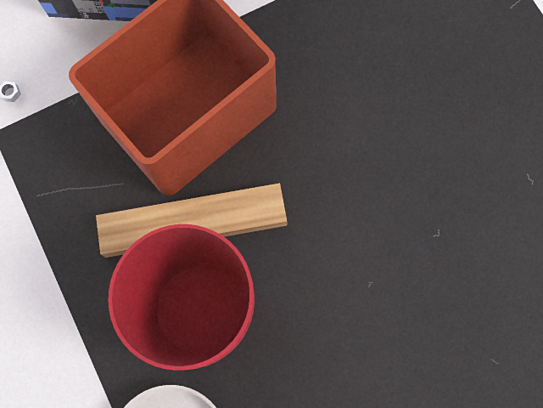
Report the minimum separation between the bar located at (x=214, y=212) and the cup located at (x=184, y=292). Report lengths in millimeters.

Approx. 12 mm.

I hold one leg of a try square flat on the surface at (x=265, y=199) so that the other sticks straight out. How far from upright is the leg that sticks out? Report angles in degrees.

Approx. 0 deg.

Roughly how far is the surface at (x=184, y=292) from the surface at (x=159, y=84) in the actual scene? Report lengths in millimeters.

Approx. 114 mm.

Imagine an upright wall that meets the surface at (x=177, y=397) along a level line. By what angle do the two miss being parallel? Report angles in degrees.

Approx. 90 deg.

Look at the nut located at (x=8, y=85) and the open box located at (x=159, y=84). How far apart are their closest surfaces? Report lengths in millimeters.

Approx. 46 mm.

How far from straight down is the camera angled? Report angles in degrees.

Approx. 14 deg.

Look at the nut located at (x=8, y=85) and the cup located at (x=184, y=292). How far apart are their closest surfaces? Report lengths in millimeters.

Approx. 129 mm.

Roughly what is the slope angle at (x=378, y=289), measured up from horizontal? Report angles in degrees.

Approx. 0 deg.

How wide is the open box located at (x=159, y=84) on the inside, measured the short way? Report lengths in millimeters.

Approx. 56 mm.

